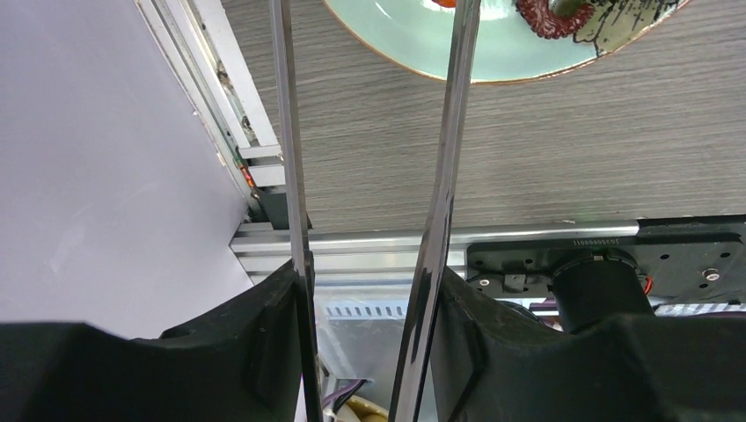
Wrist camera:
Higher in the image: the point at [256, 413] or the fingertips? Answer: The fingertips are higher in the image.
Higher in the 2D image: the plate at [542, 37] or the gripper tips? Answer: In the 2D image, the plate at [542, 37] appears higher than the gripper tips.
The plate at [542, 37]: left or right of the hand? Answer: Right.
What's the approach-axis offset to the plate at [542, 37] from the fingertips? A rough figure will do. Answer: Looks like 10 centimetres.
